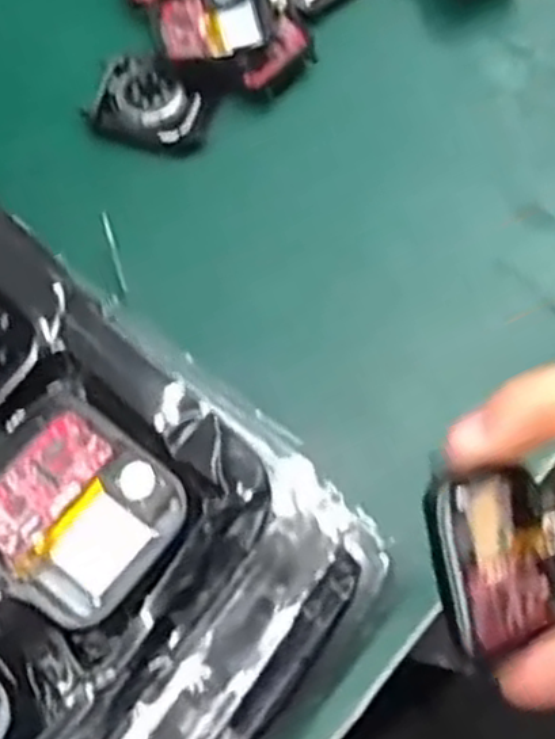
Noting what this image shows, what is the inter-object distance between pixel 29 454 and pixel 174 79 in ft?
0.615

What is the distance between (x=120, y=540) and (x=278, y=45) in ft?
0.707

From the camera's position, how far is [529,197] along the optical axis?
1.126ft

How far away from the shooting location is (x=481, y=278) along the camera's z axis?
33.1 cm

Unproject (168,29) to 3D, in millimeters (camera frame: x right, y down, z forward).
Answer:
(-40, -126, 348)

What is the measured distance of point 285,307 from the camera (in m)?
0.332

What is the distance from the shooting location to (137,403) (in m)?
0.207

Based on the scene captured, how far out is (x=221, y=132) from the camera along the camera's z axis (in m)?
0.352

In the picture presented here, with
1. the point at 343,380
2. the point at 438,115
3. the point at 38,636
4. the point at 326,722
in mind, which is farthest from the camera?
the point at 438,115

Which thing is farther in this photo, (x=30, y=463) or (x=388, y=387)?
(x=388, y=387)

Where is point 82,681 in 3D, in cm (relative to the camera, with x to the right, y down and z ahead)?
(-3.8, 6.1, 19.5)

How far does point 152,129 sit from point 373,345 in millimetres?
114

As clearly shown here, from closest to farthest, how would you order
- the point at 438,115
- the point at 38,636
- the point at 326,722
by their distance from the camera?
1. the point at 38,636
2. the point at 326,722
3. the point at 438,115

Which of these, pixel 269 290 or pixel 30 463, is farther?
pixel 269 290

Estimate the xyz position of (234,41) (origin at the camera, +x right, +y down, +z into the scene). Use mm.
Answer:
(-16, -120, 344)

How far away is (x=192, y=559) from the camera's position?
0.204 m

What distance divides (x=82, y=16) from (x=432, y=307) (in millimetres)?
181

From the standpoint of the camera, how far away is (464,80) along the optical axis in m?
0.360

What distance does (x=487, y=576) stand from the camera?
8.54 inches

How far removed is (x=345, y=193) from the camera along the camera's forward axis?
1.142 feet

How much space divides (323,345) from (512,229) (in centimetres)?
8.2

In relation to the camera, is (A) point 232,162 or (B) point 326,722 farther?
(A) point 232,162

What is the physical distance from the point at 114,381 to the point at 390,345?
14.0 cm
